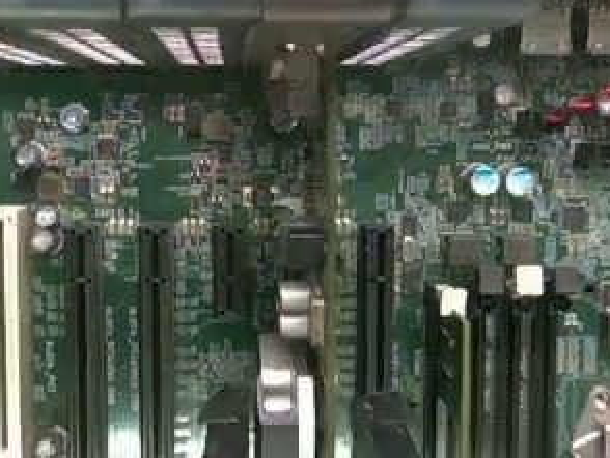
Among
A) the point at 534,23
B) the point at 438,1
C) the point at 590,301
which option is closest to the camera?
the point at 438,1

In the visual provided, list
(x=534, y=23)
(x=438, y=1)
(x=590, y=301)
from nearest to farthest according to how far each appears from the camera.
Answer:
(x=438, y=1), (x=534, y=23), (x=590, y=301)

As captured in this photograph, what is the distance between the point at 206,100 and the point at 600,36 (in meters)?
0.108

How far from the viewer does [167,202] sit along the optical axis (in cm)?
22.9

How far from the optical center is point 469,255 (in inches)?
9.21

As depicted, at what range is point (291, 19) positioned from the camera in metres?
0.122

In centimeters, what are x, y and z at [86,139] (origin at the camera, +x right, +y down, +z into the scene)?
(-6.1, -2.5, 22.5)

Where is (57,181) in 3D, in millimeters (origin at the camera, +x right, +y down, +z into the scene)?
(-70, -13, 225)

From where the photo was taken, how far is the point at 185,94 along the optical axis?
226 mm

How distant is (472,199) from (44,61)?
0.404 feet

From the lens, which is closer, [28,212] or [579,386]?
[28,212]

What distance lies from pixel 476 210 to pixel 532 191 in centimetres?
1.7

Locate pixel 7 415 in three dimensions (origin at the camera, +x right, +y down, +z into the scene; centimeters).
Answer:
(-8.1, 5.1, 22.1)

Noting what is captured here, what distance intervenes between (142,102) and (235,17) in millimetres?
111

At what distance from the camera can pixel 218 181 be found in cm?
23.0

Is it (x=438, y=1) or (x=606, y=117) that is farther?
(x=606, y=117)

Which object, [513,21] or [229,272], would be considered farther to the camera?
[229,272]

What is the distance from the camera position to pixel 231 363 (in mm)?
236

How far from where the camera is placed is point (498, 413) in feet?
0.797

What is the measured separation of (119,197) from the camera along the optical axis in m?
0.228

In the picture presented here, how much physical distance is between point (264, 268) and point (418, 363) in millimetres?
52

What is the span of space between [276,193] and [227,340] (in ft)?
0.145

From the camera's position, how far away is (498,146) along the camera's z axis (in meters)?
0.235
